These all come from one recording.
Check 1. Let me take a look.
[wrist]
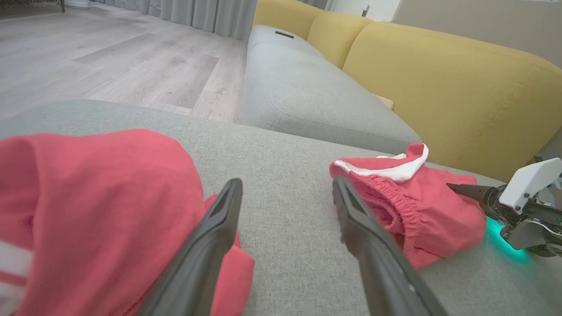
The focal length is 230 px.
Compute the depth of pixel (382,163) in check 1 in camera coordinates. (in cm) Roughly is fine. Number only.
33
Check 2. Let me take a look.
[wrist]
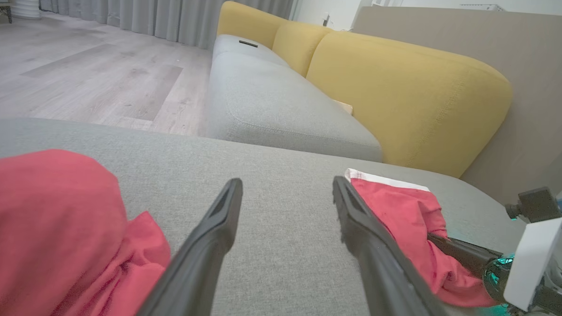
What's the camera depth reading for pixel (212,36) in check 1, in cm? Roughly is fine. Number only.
303
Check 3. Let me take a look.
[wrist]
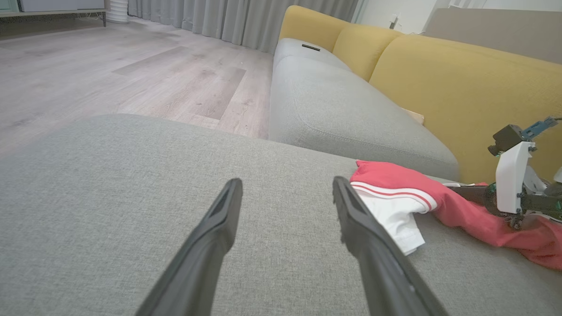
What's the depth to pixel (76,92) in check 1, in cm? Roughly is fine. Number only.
103
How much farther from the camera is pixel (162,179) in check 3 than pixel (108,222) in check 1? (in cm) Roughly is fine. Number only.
15
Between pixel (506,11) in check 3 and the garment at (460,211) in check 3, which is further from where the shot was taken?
pixel (506,11) in check 3
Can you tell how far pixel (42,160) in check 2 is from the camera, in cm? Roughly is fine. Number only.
14
